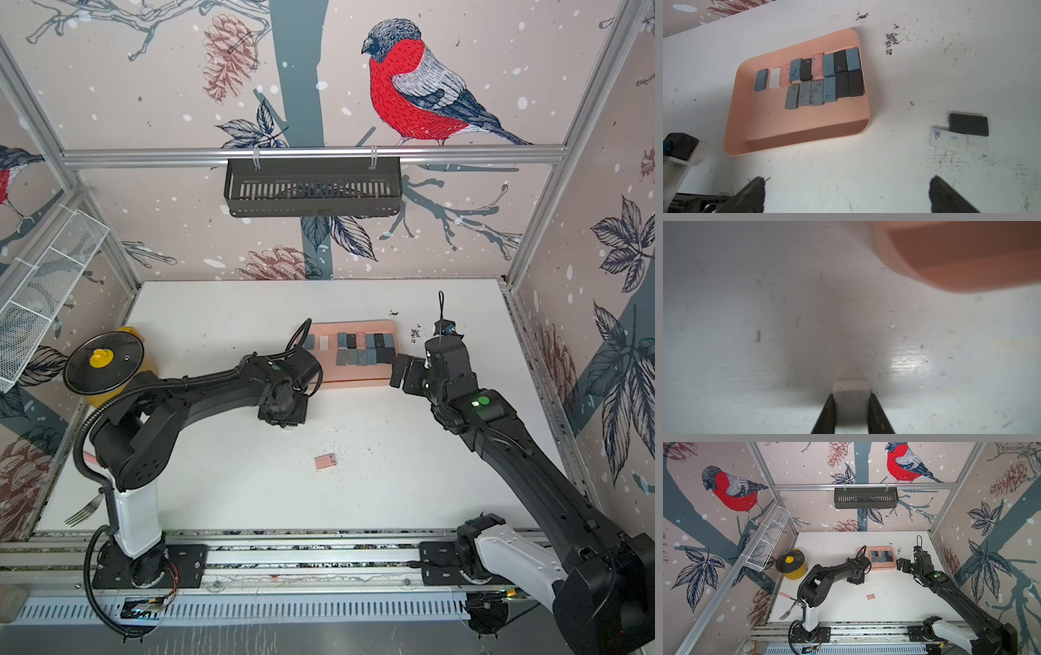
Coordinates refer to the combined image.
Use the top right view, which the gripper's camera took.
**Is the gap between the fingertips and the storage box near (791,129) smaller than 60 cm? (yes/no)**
yes

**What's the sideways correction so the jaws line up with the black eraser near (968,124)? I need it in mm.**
171 to the right

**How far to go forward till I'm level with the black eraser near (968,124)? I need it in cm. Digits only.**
12.9

